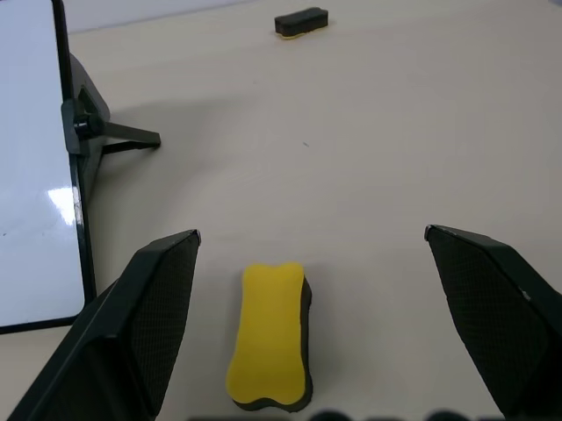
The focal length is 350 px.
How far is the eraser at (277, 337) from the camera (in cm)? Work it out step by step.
Actual size ≈ 3.3 cm
Endpoints: (236, 337), (308, 337)
Size in pixels = 308 - 236 = 72 px
Distance = focal length × actual size / size in pixels = 350 × 3.3 / 72 = 16.0 cm
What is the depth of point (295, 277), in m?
0.170
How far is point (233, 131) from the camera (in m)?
0.286
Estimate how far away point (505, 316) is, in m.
0.068
